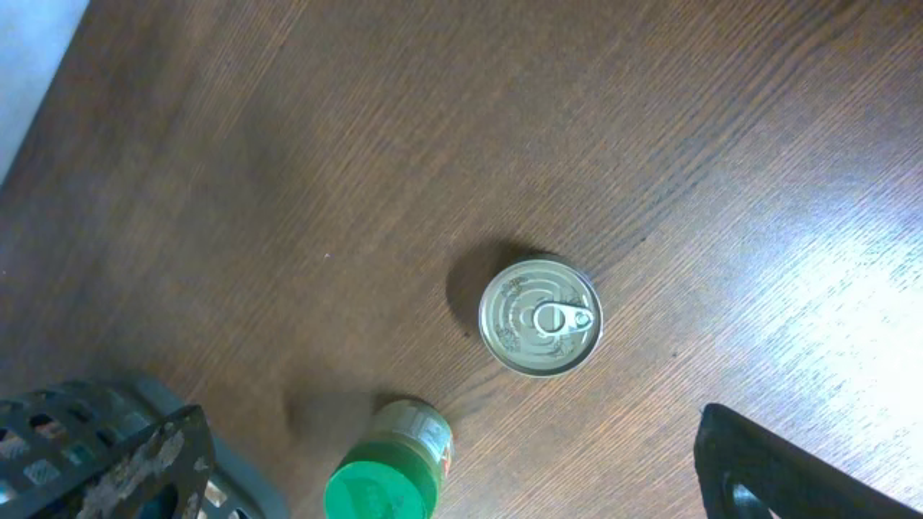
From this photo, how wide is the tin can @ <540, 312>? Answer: About 0.076 metres.
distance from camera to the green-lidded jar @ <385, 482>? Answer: About 0.274 metres.
